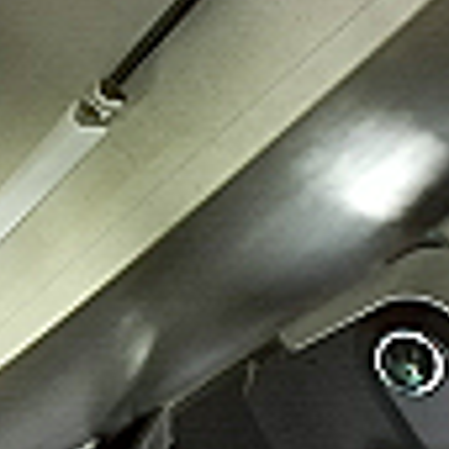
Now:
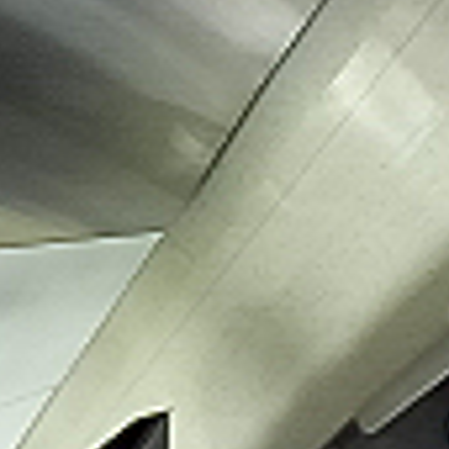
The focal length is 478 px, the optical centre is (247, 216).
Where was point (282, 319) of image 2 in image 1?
hidden
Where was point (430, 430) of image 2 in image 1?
[353, 353]
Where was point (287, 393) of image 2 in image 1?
hidden
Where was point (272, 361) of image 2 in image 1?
hidden
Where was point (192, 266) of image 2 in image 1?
[131, 172]
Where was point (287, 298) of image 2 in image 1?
hidden
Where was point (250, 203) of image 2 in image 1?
[204, 116]
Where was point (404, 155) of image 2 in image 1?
hidden
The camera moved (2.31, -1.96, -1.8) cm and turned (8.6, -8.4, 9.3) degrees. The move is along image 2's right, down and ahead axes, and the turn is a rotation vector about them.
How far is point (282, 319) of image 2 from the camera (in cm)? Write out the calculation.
In image 1: hidden, so can't triangulate
Depth by eye ~ 80.2 cm
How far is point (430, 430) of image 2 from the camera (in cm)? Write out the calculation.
In image 1: (353, 353)
Lens distortion: small
Without the rotation = (353, 353) rotated by (-8.6, 8.4, -9.3) degrees = (467, 416)
Parallax in x = 467 - 430 = 37 px
Pixels from centre = 467 - 247 = 220 px
Depth = (focal length * move right - pixels from centre * move ahead) / parallax = (478 * 2.31 - 220 * (-1.8)) / 37 = (1104.18 - (-396)) / 37 = 1500.18 / 37 = 40.5 cm
